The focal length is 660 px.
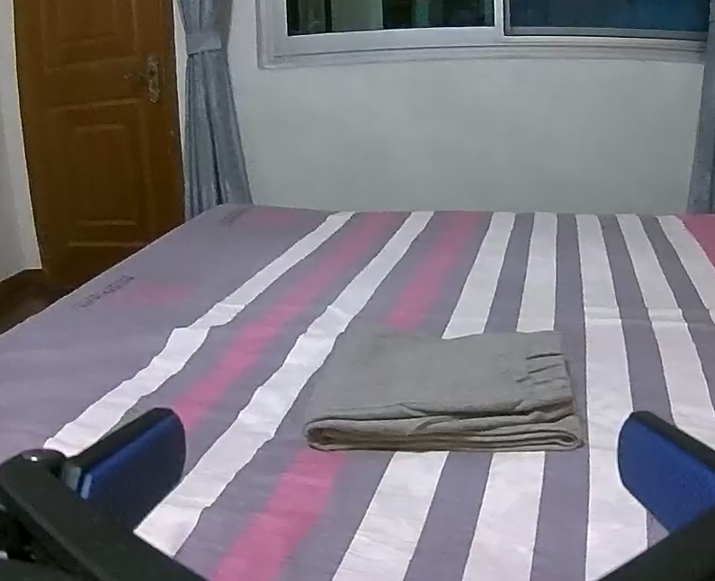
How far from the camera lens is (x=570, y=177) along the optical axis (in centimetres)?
220.0

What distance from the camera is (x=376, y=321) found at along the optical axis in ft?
3.317

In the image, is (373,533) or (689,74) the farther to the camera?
(689,74)

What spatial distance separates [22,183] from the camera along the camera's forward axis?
2688mm

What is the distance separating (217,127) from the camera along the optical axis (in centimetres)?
229.5

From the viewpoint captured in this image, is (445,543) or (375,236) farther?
(375,236)

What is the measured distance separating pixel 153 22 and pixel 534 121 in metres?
1.488

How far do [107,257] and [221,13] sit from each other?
1.152 metres

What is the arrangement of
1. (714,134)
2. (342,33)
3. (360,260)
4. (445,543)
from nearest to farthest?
1. (445,543)
2. (360,260)
3. (714,134)
4. (342,33)

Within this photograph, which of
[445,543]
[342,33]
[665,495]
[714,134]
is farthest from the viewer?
[342,33]

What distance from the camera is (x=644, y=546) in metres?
0.500

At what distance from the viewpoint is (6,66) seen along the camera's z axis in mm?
2509

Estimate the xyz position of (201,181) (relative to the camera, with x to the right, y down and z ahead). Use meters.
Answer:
(-0.578, -0.399, 2.371)

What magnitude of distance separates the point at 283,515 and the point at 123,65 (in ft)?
7.530

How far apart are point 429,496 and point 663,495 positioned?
0.523 meters

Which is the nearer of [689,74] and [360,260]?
[360,260]

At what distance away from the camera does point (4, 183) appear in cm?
264.4

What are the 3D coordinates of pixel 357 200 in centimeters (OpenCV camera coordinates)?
(-0.1, -33.0, 239.9)

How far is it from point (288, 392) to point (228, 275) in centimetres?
49.5

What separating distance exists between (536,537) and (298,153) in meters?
2.036

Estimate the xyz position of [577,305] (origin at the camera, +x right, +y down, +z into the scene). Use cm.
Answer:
(34.8, 2.5, 100.4)

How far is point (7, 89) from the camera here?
2.545 metres

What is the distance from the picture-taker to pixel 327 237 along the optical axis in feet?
4.852
